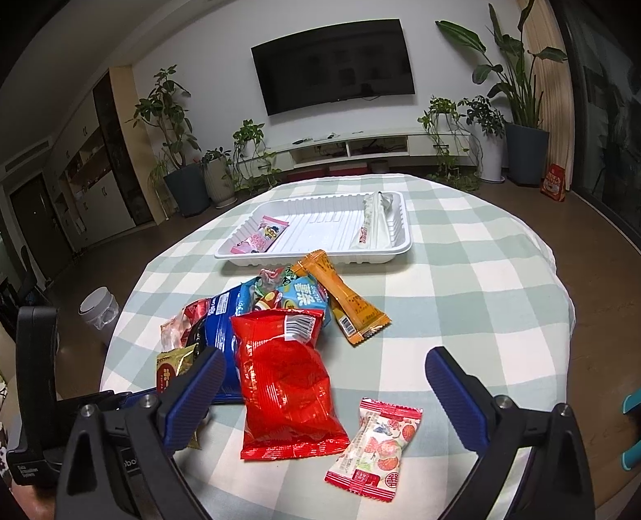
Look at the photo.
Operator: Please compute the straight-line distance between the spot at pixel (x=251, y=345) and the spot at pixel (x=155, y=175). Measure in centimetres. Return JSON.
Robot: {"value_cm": 319.1}
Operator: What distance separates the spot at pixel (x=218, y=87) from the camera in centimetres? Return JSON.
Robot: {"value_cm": 198.0}
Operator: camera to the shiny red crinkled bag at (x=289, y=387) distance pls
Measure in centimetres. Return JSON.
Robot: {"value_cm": 15.3}
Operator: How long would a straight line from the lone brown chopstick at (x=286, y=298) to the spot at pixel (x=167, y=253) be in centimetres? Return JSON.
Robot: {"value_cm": null}
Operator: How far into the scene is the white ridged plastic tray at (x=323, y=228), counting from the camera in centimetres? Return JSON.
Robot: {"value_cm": 41.4}
